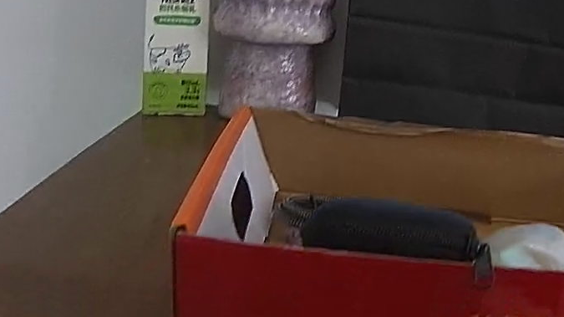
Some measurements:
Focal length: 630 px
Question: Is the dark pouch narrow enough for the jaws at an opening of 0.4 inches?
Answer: No.

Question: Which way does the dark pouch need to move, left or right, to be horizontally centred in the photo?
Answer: Left.

